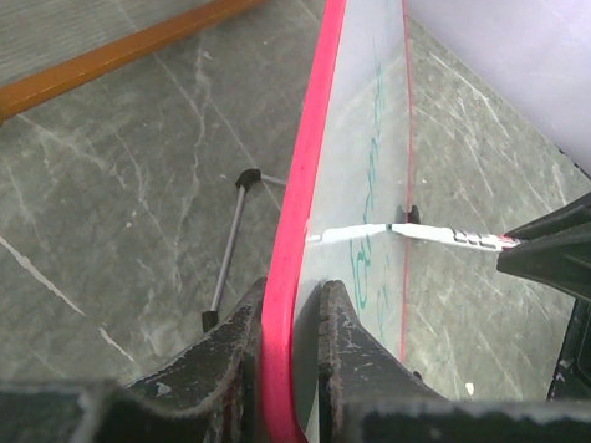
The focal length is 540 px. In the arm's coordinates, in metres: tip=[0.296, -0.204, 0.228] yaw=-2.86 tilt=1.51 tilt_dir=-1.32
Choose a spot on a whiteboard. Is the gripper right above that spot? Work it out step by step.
Whiteboard: at (336, 137)
Spot straight below the gripper: (300, 290)
Error right in the image ≈ -0.001 m
Error up in the image ≈ 0.035 m
Image right, in the arm's axes = (cos(yaw), sin(yaw)) = (cos(-2.86), sin(-2.86)) = (-0.961, -0.278)
Image up, in the arm's axes = (-sin(yaw), cos(yaw)) = (0.278, -0.961)
Move = error right * image right + error up * image up = -0.001 * (-0.961, -0.278) + 0.035 * (0.278, -0.961) = (0.011, -0.033) m
New position = tip + move = (0.296, -0.204) + (0.011, -0.033) = (0.307, -0.237) m
Length of the move = sqrt(0.011^2 + (-0.033)^2) = 0.035 m
Lined up (within 0.02 m)? 0.035 >= 0.02, so no
